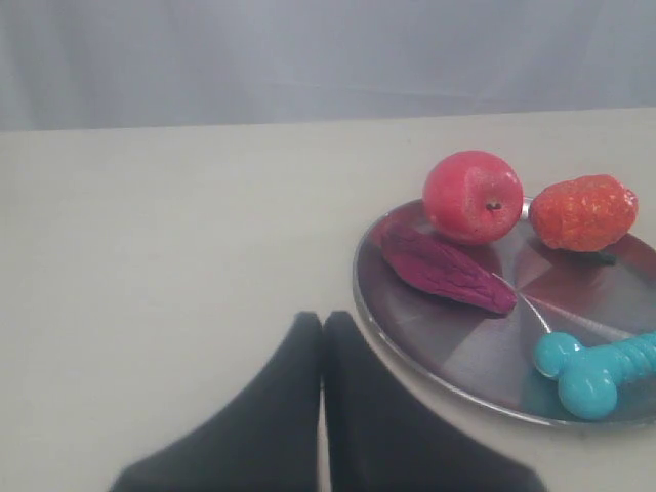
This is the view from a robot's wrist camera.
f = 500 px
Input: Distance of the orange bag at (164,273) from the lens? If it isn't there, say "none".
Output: none
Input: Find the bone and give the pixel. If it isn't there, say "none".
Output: (588,373)
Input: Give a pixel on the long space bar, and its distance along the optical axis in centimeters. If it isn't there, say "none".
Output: none
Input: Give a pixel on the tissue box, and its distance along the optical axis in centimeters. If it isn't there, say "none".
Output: none
